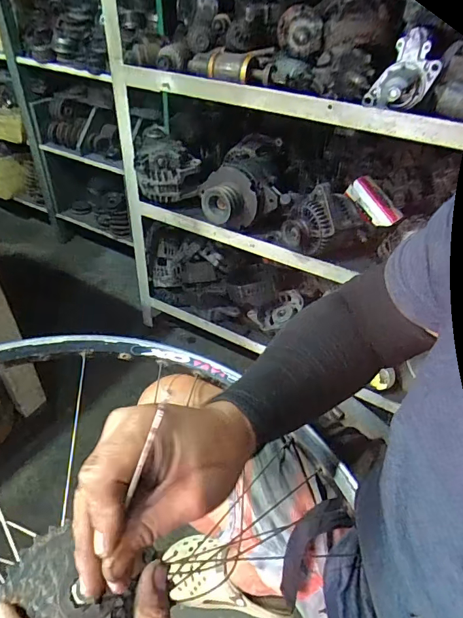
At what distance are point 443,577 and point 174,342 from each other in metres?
1.15

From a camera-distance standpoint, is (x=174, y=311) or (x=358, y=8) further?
(x=174, y=311)

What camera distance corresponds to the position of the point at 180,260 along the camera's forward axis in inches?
47.85

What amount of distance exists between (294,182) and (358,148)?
0.606 feet

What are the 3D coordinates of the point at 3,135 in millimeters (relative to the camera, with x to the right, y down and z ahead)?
(-872, -662, 1606)

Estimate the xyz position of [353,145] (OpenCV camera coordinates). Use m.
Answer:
(0.320, -0.428, 1.102)

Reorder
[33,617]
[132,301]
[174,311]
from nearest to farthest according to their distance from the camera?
[33,617] < [174,311] < [132,301]

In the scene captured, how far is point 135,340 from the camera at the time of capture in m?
0.52

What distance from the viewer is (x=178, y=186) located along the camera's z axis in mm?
1063

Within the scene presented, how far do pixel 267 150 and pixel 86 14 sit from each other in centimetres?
71.8

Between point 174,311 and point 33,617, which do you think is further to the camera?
point 174,311

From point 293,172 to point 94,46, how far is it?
0.70m

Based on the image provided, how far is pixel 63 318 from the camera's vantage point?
4.747 ft

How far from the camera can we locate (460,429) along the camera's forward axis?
28.9 cm

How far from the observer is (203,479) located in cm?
26.4

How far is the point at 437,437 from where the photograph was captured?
31.3 centimetres

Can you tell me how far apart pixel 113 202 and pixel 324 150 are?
83.4 centimetres

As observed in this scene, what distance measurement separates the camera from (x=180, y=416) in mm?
287

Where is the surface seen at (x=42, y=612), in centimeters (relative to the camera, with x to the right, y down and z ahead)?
(-12.1, 19.4, 26.9)

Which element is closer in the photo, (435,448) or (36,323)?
(435,448)

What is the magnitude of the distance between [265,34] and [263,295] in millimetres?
588

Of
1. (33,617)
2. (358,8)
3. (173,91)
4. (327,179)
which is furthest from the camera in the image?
(327,179)

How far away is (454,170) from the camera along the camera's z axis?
949 millimetres
